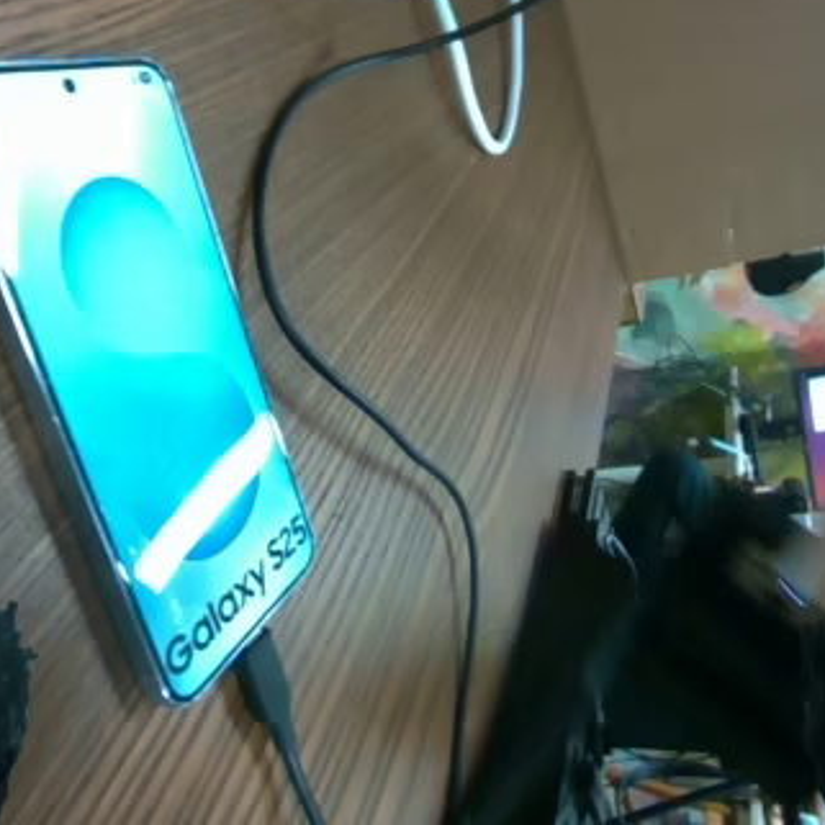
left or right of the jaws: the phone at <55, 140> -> Hmm, left.
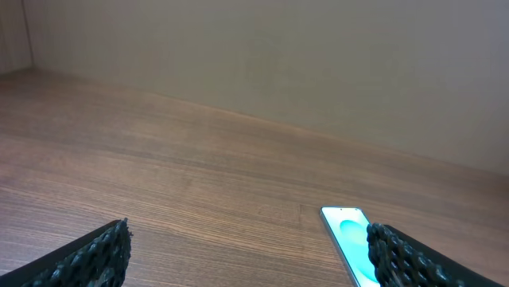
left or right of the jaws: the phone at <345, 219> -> Hmm, right.
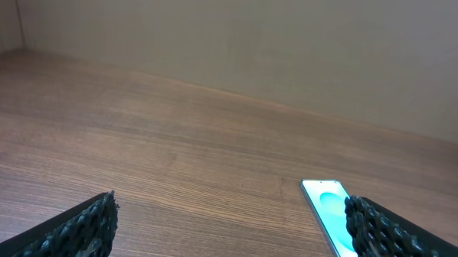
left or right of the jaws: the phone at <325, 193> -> Hmm, right.
